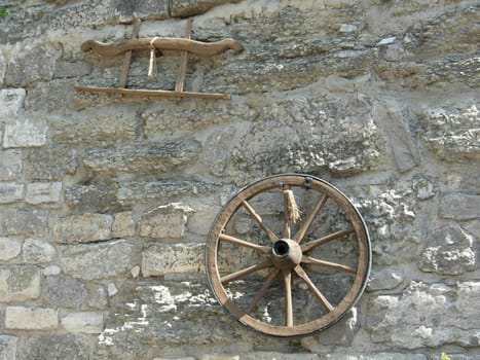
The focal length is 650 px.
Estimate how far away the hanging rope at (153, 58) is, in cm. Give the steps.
Opposite edges: (154, 37), (150, 79)
Actual span ≈ 21.2 cm
Apparent span = √((154 - 150)² + (79 - 37)²) = 42 px
Depth = focal length · actual span / apparent span = 650 · 21.2 / 42 = 328.1 cm
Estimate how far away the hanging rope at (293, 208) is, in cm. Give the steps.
Opposite edges: (285, 189), (296, 223)
Actual span ≈ 15.2 cm
Apparent span = √((296 - 285)² + (223 - 189)²) = 36 px
Depth = focal length · actual span / apparent span = 650 · 15.2 / 36 = 274.4 cm
